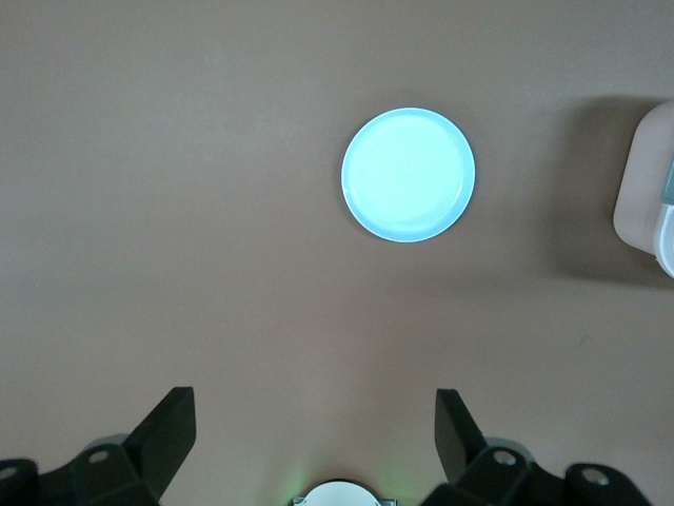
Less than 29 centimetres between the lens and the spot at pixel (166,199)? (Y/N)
N

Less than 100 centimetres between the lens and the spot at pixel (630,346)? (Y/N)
Y

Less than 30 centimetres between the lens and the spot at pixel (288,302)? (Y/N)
N

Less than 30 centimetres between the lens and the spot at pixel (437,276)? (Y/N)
N

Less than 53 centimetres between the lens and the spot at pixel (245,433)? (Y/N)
N

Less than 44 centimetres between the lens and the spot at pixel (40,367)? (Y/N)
N

